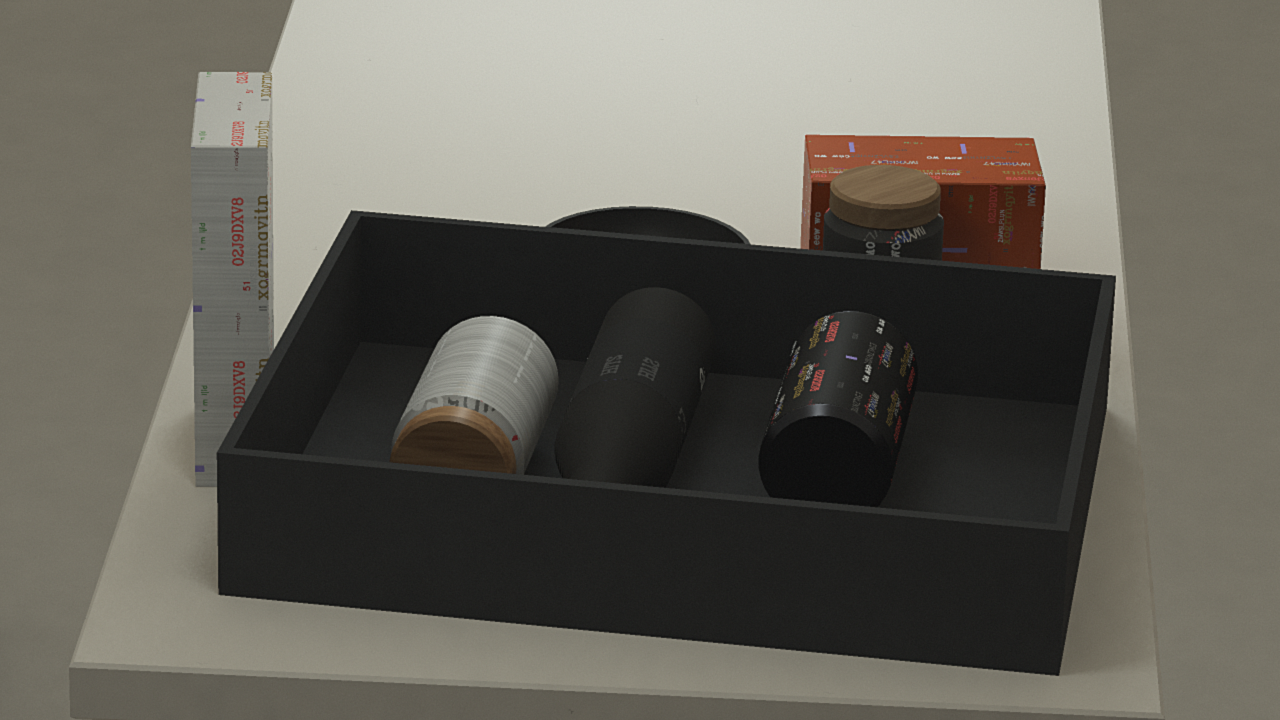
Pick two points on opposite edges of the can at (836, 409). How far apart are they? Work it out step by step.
Real span: about 6.5 cm
Edges: (777, 394), (905, 428)
Apparent span = sqrt((905 - 777)^2 + (428 - 394)^2) = 132 px
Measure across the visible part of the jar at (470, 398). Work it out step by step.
Real span: about 6.5 cm
Edges: (420, 378), (542, 429)
Apparent span = sqrt((542 - 420)^2 + (429 - 378)^2) = 132 px
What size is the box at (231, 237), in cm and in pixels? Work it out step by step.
Real span: about 17.4 cm
Edges: (231, 72), (233, 421)
Apparent span = sqrt((233 - 231)^2 + (421 - 72)^2) = 349 px
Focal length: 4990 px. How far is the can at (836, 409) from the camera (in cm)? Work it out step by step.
Distance from the camera = focal length * real span / apparent span = 4990 * 6.5 / 132 = 245.7 cm
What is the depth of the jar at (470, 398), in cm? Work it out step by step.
Distance from the camera = focal length * real span / apparent span = 4990 * 6.5 / 132 = 245.7 cm
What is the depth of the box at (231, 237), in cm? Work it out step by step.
Distance from the camera = focal length * real span / apparent span = 4990 * 17.4 / 349 = 248.8 cm
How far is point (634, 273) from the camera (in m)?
2.59
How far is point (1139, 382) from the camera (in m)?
4.62
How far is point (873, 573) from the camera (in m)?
2.31
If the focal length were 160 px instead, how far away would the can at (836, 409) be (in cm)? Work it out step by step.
Distance from the camera = focal length * real span / apparent span = 160 * 6.5 / 132 = 7.9 cm
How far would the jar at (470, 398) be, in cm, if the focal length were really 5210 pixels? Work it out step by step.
Distance from the camera = focal length * real span / apparent span = 5210 * 6.5 / 132 = 256.6 cm
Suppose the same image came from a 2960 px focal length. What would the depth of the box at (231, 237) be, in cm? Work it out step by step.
Distance from the camera = focal length * real span / apparent span = 2960 * 17.4 / 349 = 147.6 cm
